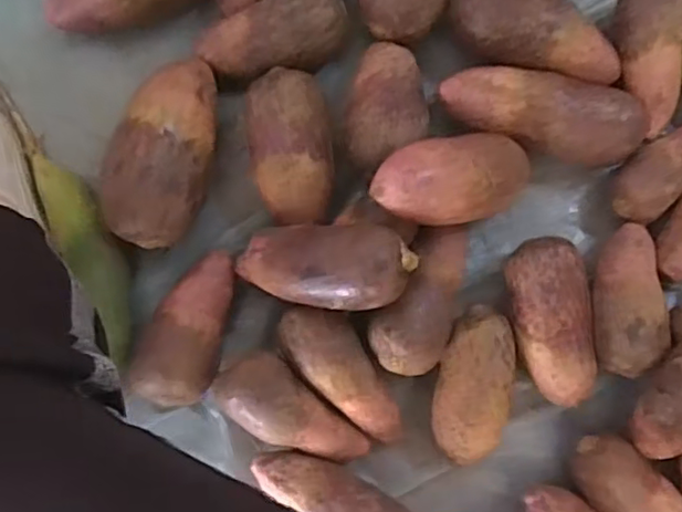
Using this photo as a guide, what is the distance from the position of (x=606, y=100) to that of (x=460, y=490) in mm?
382

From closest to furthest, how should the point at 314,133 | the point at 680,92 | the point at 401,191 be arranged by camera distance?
the point at 401,191 < the point at 314,133 < the point at 680,92

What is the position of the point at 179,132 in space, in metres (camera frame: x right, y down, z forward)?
(-0.131, -0.098, 0.566)

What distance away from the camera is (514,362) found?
586mm

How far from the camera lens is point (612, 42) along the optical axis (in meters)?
0.652

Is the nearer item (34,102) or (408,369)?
(408,369)

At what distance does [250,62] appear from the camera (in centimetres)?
60.8

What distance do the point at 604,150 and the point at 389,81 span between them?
8.00 inches

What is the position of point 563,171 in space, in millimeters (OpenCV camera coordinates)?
(211, -78, 644)

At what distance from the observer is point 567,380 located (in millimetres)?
577

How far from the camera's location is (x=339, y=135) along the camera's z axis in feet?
2.118

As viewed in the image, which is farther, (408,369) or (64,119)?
(64,119)

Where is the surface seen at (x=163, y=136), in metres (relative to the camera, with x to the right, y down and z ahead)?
(-0.141, -0.093, 0.554)

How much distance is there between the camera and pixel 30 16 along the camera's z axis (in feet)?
2.133

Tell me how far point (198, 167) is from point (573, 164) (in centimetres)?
34.2

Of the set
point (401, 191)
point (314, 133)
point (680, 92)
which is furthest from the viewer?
point (680, 92)

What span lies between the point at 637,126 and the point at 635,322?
0.173 meters

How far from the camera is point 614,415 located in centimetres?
66.0

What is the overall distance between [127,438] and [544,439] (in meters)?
0.461

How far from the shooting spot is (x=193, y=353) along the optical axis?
0.557 m

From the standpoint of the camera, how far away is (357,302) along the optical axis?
0.539m

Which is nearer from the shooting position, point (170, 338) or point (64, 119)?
point (170, 338)

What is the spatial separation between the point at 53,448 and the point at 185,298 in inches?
12.63
